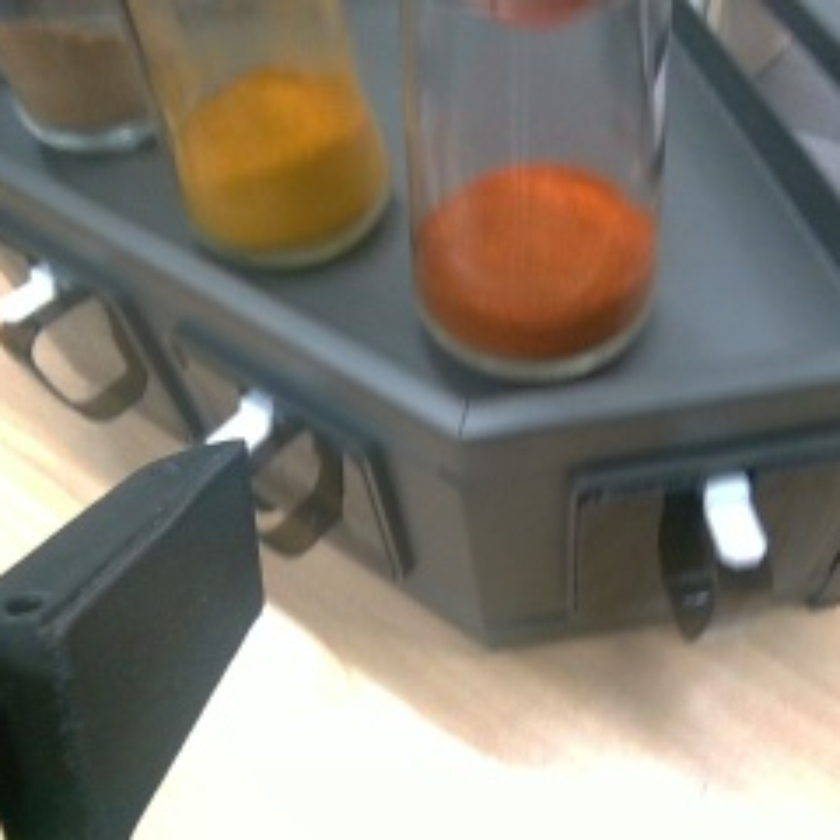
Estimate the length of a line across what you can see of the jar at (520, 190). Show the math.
Actual size ≈ 5.6 cm
Opposite edges: (411, 190), (659, 190)
Size in the image = 659 - 411 = 248 px
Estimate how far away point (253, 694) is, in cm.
24.9
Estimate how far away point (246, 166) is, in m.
0.193
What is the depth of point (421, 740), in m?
0.240
